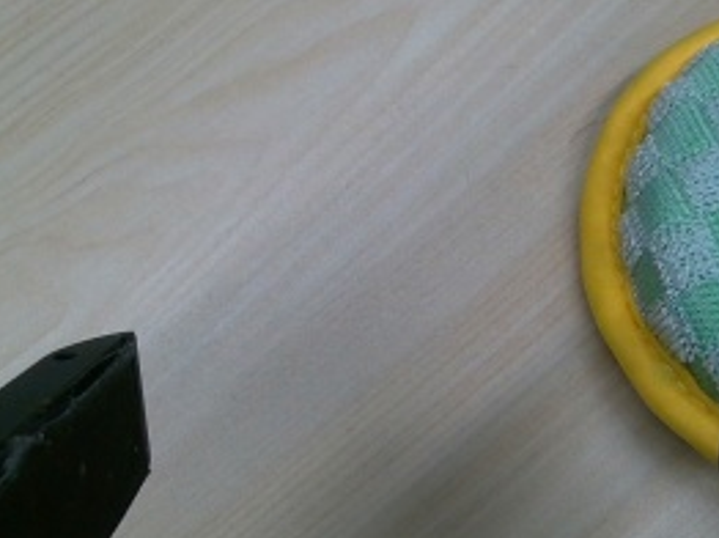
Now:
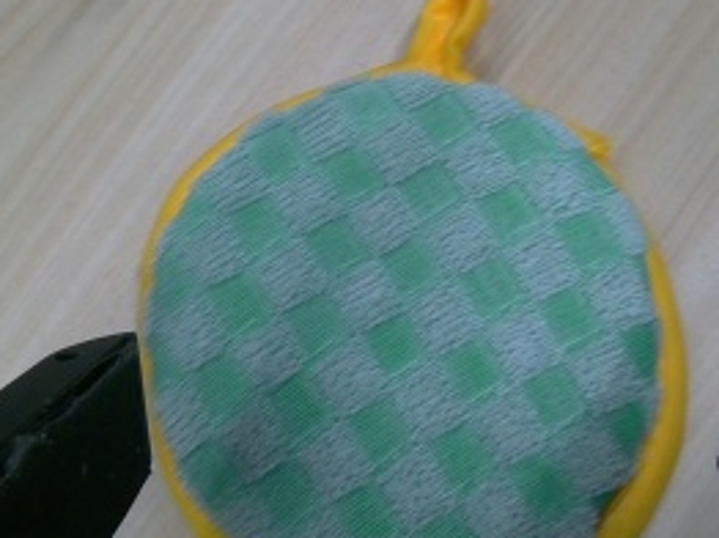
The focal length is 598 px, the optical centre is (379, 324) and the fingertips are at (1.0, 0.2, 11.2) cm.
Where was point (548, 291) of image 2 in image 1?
out of view
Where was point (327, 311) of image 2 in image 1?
out of view
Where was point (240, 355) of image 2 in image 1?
out of view
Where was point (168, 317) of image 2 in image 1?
[688, 160]
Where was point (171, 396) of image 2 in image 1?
[683, 232]
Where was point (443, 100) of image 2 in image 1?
out of view
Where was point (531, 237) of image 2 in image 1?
out of view
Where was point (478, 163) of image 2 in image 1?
out of view
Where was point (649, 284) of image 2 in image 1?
out of view
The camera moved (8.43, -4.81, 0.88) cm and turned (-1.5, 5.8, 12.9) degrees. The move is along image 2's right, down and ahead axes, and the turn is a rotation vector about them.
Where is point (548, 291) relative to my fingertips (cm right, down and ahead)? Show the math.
In image 1: out of view, so can't triangulate
Estimated depth ≈ 11.7 cm
Right of the camera = (x − centre x) × depth ÷ focal length = (548 − 379) × 11.7 ÷ 598 = 3.3 cm
Down from the camera = (y − centre y) × depth ÷ focal length = (291 − 324) × 11.7 ÷ 598 = -0.6 cm
Offset = (right, down, depth) − fingertips = (3.3, -0.6, 11.7) − (1.0, 0.2, 11.2) = (2.3, -0.8, 0.5) cm
Between the fingers? maybe
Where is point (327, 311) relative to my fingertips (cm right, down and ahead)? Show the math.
In image 1: out of view, so can't triangulate
Estimated depth ≈ 11.8 cm
Right of the camera = (x − centre x) × depth ÷ focal length = (327 − 379) × 11.8 ÷ 598 = -1.0 cm
Down from the camera = (y − centre y) × depth ÷ focal length = (311 − 324) × 11.8 ÷ 598 = -0.3 cm
Offset = (right, down, depth) − fingertips = (-1.0, -0.3, 11.8) − (1.0, 0.2, 11.2) = (-2.0, -0.5, 0.6) cm
Between the fingers? maybe
